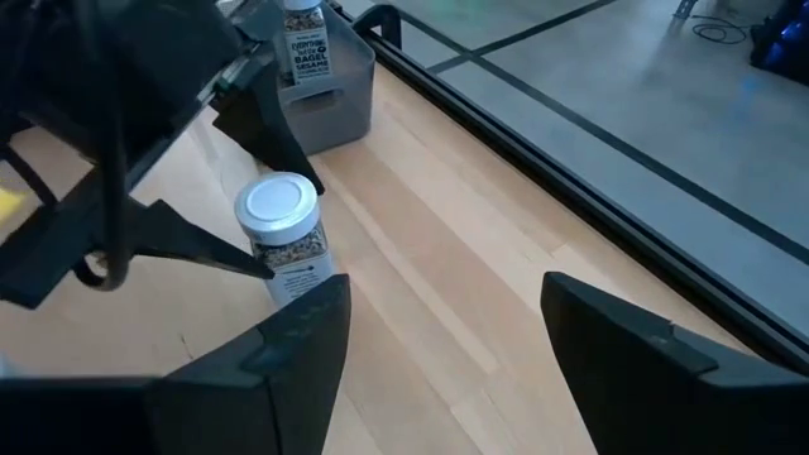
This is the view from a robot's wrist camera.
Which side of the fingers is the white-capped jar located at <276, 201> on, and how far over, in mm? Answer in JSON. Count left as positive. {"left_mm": 81}
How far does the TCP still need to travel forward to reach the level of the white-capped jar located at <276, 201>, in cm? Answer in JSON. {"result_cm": 12.1}
